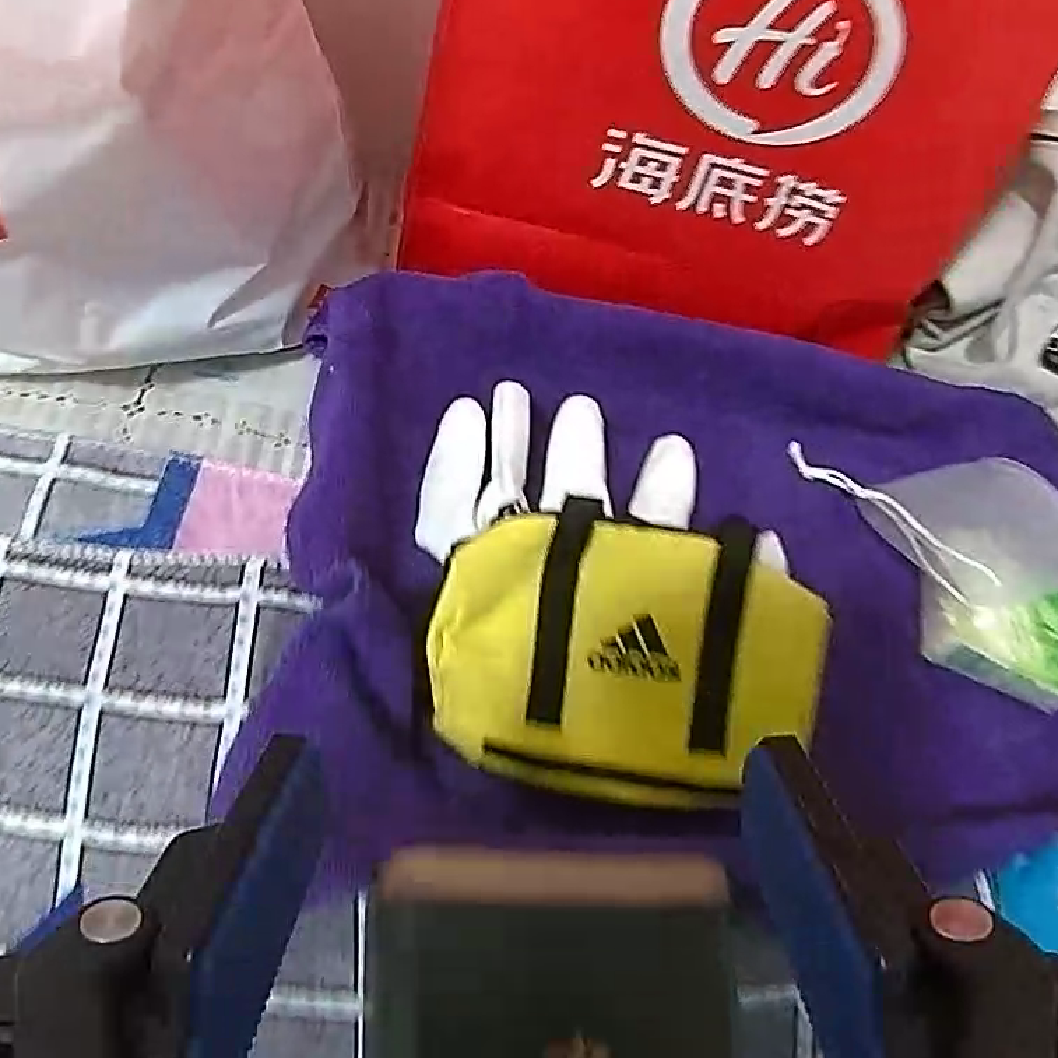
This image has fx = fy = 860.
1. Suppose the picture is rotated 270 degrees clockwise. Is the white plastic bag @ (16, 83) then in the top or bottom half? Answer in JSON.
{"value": "bottom"}
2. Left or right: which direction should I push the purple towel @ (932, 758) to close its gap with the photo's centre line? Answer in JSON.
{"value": "left"}
